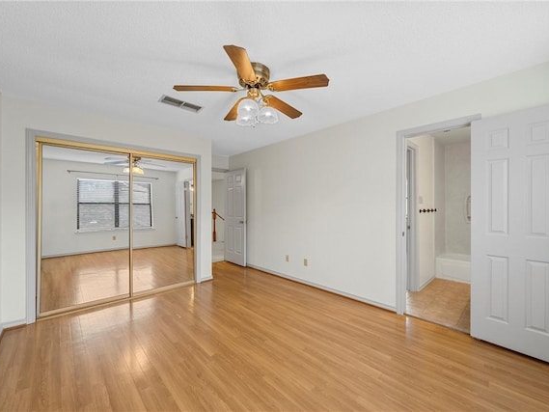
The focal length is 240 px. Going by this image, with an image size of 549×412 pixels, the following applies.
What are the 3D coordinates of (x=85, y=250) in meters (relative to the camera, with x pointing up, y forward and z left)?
(-0.59, 3.33, 2.52)

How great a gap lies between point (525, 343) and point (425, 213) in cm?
230

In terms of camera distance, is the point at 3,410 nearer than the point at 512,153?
Yes

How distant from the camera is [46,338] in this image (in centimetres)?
251

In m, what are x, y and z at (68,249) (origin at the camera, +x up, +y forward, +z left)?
(-0.56, 3.22, 2.64)

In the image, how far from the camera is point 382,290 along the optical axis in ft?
10.2

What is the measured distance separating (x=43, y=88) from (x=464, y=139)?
622cm

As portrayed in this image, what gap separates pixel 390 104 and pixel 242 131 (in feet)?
7.29

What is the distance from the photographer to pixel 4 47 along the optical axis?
191cm

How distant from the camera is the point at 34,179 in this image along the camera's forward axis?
2.88m

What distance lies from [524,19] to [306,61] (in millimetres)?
1441

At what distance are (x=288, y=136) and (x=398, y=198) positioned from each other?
7.11 ft

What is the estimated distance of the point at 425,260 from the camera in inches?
159

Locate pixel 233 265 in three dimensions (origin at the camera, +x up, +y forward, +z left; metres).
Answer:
(-1.32, 5.43, 0.89)

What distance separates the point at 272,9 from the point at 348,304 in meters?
3.25

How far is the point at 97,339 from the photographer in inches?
97.3

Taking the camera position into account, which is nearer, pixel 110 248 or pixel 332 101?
pixel 332 101

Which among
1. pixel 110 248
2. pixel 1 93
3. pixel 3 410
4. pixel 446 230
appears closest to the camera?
pixel 3 410

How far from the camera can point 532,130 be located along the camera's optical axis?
2009mm

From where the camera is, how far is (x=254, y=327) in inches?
105

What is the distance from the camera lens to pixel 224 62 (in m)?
2.04

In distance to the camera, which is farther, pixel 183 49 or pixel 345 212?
pixel 345 212

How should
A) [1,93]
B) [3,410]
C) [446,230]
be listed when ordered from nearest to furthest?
[3,410], [1,93], [446,230]
